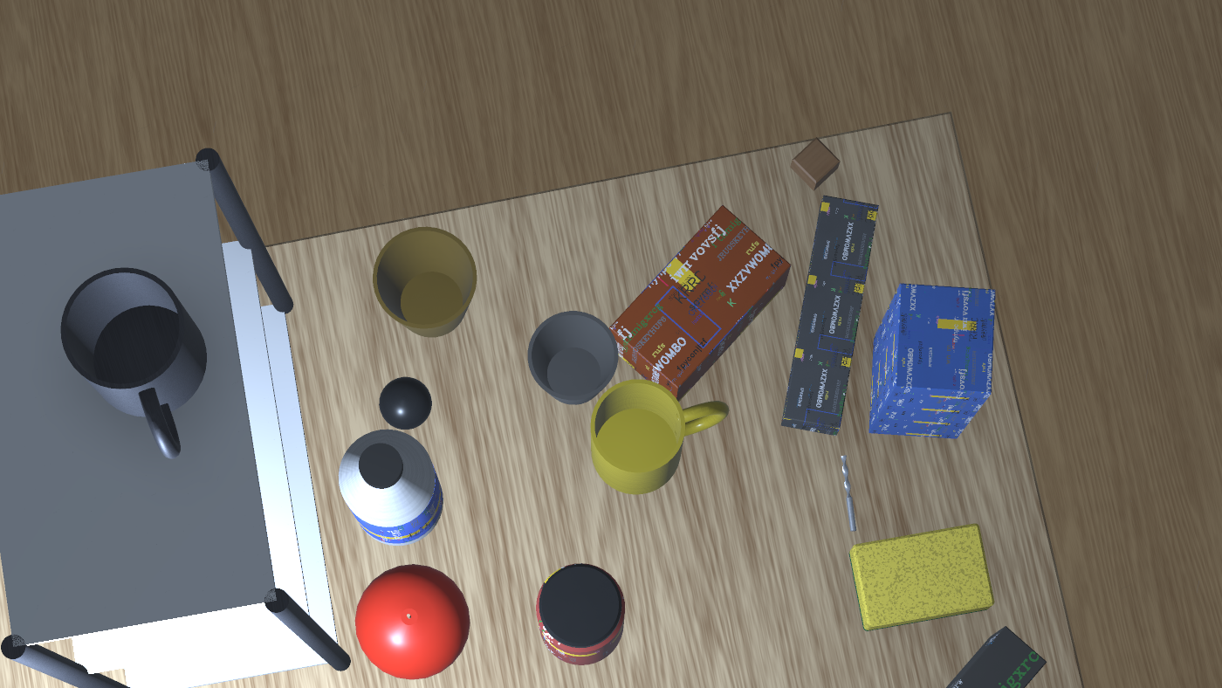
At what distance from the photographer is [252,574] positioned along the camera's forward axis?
1753 millimetres

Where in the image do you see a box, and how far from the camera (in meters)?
[829, 315], 2.198 meters

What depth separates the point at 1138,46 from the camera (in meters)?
3.026

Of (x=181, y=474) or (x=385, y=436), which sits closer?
(x=181, y=474)

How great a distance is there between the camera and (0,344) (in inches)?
70.03

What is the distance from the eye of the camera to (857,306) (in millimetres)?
2199

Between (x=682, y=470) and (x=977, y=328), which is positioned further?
(x=682, y=470)

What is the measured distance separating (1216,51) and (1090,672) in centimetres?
65.2

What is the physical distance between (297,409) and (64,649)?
24.7cm

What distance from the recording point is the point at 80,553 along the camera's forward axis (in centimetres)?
175.5

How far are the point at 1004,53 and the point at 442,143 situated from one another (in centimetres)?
58.3

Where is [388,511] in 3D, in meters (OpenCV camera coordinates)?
(-0.156, 0.117, 2.063)

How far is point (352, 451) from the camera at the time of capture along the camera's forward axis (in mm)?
2074

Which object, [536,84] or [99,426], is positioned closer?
[99,426]

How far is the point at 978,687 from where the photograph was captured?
2.097m

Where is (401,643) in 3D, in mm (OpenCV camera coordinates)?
(-151, 215, 2114)

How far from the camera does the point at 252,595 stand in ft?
5.744

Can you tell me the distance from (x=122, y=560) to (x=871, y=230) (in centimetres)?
70.0
